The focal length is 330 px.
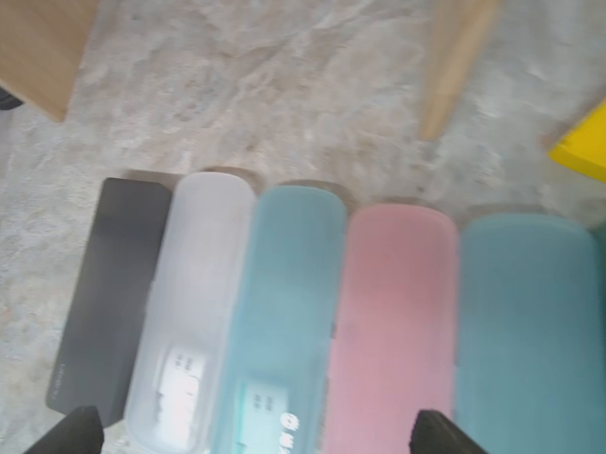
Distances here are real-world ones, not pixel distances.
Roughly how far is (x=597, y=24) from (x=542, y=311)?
0.20 meters

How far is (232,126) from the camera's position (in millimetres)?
311

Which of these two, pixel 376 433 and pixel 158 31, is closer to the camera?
pixel 376 433

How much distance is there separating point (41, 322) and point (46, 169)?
15.9cm

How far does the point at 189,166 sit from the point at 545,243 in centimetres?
28.2

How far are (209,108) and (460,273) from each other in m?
0.26

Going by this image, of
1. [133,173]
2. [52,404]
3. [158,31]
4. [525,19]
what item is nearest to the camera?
[52,404]

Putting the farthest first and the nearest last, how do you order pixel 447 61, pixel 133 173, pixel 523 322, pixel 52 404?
pixel 133 173
pixel 52 404
pixel 523 322
pixel 447 61

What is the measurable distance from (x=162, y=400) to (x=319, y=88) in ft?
0.94

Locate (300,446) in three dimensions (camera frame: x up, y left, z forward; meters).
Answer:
(-0.149, 0.003, 0.239)

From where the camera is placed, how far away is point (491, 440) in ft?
0.71

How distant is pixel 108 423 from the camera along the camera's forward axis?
246mm

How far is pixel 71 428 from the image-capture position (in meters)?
0.07

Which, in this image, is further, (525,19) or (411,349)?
(525,19)

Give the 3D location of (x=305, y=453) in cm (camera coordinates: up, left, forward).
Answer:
(-15.4, -0.1, 23.9)

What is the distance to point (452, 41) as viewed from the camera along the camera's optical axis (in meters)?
0.19

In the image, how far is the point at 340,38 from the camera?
31.2cm

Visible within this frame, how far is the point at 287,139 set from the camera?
0.983 feet

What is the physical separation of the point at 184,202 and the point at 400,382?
215 millimetres

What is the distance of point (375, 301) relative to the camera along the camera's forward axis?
0.837 feet

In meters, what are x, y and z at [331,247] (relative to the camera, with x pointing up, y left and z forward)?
(-0.016, -0.021, 0.271)

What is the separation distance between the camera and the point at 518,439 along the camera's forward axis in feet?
0.70

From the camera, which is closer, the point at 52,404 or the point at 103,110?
the point at 52,404
